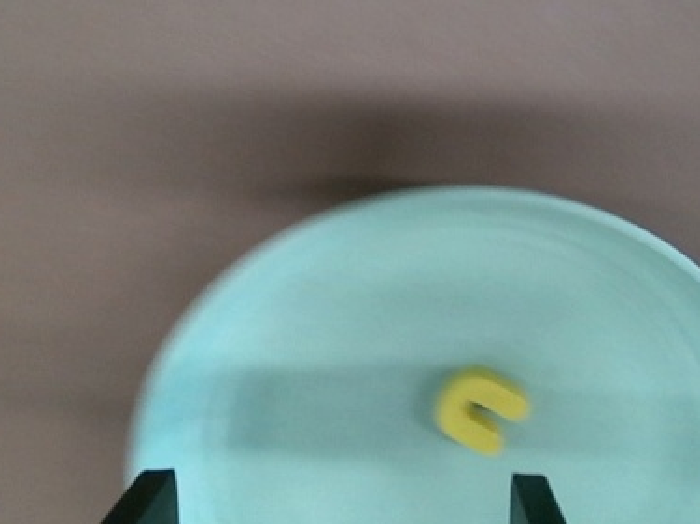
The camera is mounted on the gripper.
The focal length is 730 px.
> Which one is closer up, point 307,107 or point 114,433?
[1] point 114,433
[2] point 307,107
2
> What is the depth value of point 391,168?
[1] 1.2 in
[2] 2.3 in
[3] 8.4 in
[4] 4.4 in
3
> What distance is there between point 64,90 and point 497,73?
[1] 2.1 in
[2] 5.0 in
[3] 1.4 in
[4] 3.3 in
2
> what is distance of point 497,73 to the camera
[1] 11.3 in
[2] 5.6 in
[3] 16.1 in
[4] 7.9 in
4
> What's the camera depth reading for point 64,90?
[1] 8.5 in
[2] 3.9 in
1
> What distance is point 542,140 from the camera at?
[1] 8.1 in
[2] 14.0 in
1
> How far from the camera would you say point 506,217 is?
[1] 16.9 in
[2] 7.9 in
2
